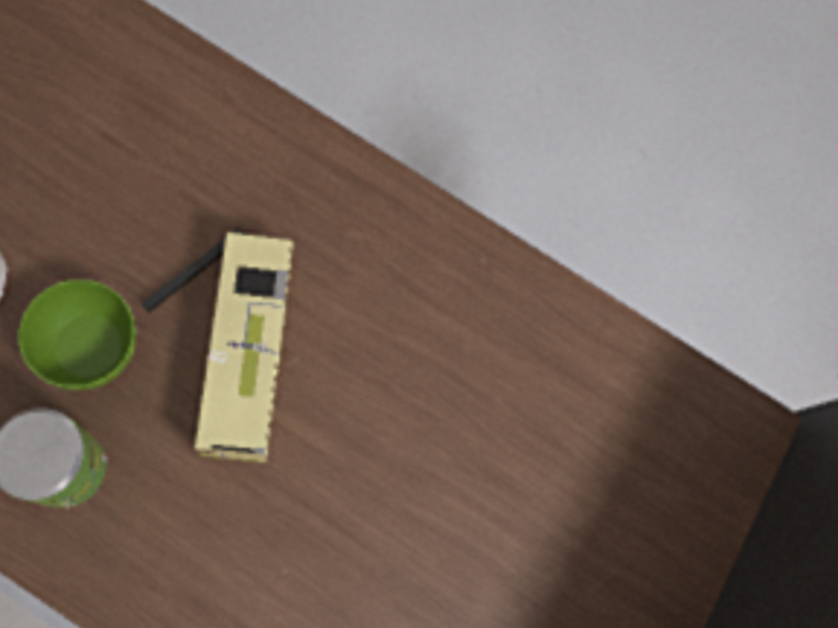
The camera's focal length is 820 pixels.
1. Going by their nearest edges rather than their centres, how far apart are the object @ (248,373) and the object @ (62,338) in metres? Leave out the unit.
0.070
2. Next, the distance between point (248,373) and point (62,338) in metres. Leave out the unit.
0.195
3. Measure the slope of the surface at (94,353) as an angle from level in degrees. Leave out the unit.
1
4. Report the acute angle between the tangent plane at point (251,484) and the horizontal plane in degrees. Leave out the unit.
0
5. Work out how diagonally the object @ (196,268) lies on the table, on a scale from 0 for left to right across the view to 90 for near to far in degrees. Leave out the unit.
44
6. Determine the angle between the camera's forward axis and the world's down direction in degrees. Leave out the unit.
20
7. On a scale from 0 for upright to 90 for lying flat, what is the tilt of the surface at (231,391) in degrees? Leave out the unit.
90
